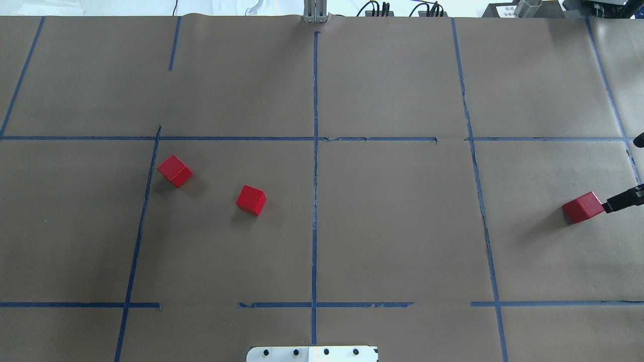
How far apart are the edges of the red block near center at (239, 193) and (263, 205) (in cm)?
6.2
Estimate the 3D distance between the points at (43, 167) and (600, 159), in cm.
138.6
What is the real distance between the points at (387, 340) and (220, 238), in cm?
42.7
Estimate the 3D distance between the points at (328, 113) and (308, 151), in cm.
12.2
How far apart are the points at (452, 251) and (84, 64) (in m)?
1.082
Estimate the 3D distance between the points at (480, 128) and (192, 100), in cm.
75.7
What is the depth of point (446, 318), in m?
0.749
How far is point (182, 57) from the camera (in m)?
0.978
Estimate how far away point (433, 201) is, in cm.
84.3
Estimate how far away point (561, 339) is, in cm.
73.6
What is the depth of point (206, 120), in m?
0.914
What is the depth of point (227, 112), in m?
0.924
